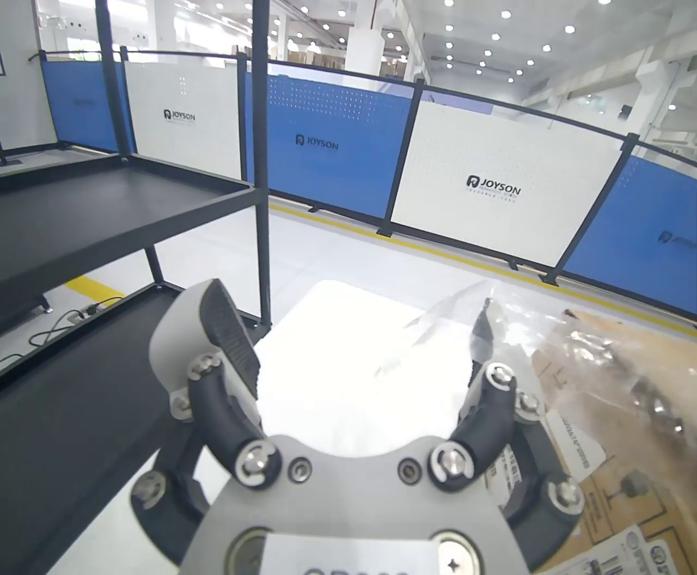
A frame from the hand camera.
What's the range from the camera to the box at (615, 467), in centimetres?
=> 12.6 cm, roughly.
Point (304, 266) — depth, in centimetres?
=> Point (304, 266) sits about 176.0 cm away.
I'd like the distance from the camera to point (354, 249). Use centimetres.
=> I'd say 212.9 cm.
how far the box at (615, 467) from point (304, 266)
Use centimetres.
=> roughly 171.9 cm
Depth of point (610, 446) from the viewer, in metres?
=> It's about 0.133 m away.
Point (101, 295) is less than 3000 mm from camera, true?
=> yes
